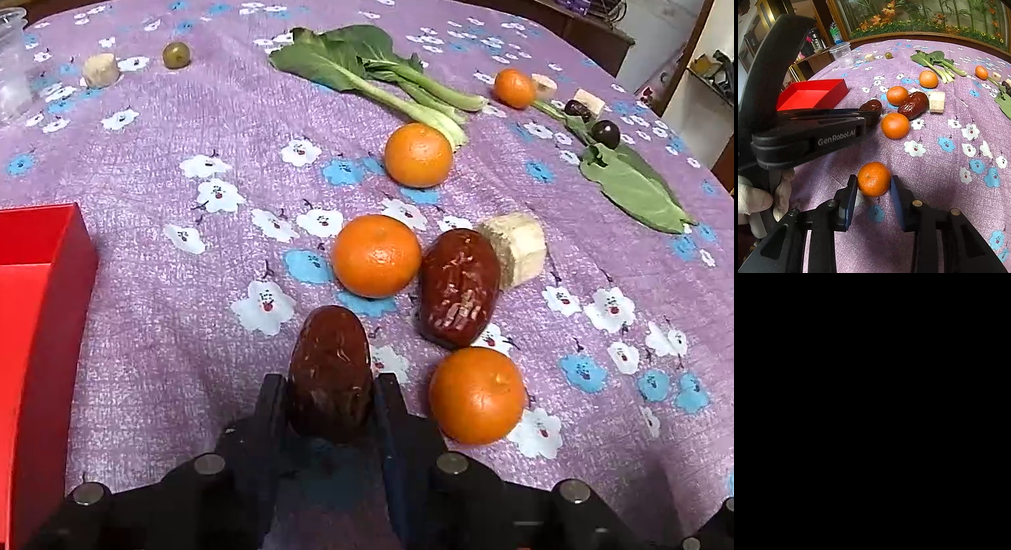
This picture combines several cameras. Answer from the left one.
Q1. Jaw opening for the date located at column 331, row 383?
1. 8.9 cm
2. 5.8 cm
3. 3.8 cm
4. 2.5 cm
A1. 4

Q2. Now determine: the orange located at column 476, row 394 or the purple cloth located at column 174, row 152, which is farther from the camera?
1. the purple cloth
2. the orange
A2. 1

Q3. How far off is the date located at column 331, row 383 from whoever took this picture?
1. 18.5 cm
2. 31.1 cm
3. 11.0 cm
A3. 3

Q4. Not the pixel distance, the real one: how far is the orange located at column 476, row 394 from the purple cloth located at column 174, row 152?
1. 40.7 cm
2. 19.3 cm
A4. 2

